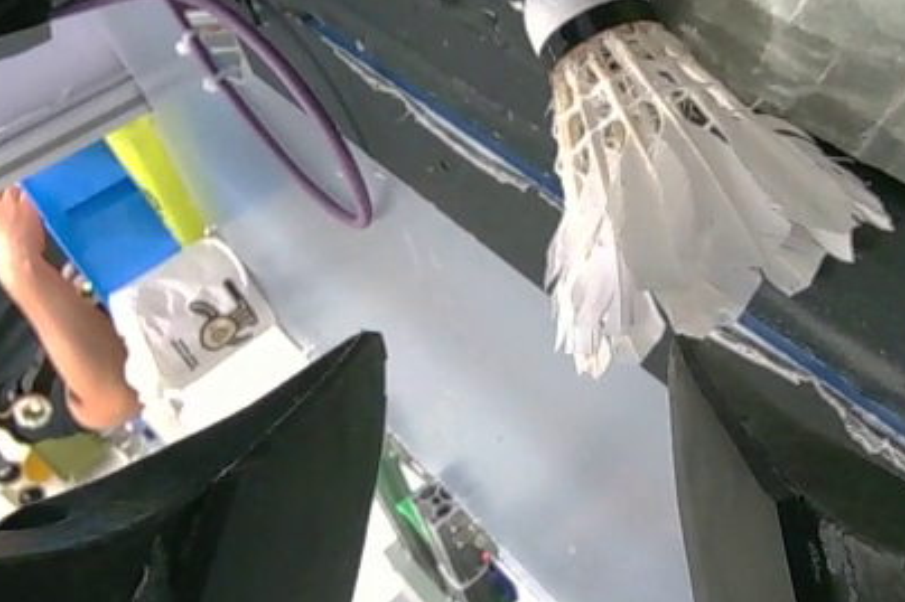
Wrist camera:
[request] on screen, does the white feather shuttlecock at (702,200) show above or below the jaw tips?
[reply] The white feather shuttlecock at (702,200) appears above the jaw tips in the photo.
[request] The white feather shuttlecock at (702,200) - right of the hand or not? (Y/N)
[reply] Y
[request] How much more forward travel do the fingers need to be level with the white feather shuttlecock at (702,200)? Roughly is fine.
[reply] It's 2 cm.
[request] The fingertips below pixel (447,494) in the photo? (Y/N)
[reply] N.
